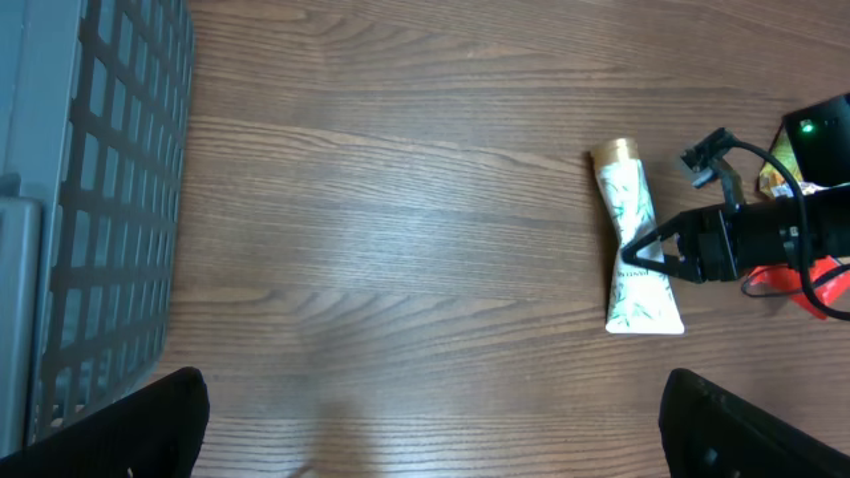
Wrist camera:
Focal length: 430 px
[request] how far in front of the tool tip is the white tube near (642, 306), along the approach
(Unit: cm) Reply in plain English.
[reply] Only counting the approach direction, the white tube near (642, 306) is forward of the fingertip plane by 30.6 centimetres.
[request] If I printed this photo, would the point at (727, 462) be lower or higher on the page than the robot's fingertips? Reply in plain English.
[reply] In the photo, the point at (727, 462) appears lower than the robot's fingertips.
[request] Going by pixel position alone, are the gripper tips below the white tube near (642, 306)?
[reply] Yes.
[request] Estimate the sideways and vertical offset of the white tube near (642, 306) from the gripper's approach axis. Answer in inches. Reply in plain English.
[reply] Aligning the claw with the white tube near (642, 306) in the end effector's frame takes 8.9 inches right and 7.4 inches down.
